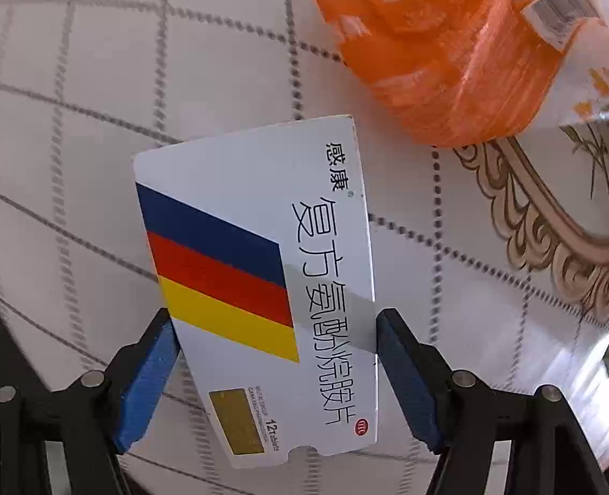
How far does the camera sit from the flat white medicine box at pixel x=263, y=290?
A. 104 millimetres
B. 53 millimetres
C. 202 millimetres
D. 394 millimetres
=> A
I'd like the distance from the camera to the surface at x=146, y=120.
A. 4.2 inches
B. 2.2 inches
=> A
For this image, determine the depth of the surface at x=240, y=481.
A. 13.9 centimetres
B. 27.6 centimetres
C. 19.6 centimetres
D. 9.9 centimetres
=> A
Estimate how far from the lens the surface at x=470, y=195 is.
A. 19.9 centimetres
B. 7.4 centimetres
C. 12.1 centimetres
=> C
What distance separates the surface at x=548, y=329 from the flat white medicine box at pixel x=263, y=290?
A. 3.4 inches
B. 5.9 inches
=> B
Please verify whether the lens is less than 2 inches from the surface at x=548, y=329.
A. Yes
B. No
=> B
